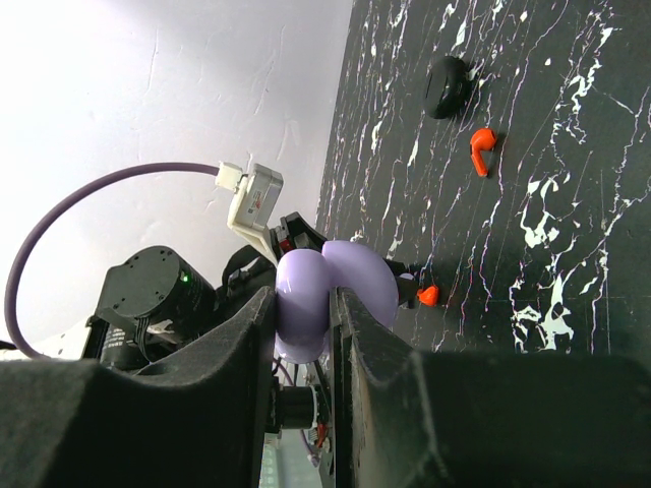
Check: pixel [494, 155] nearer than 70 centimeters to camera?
yes

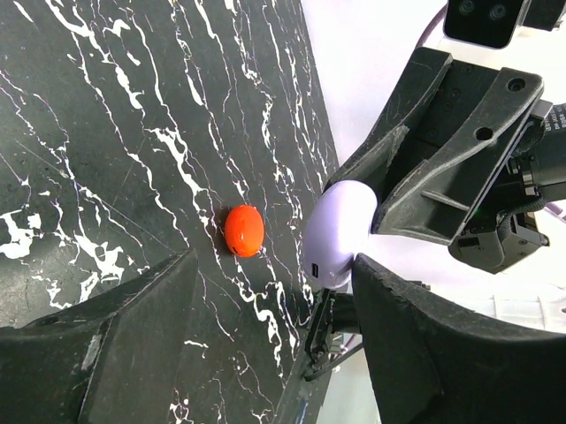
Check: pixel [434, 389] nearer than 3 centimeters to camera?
no

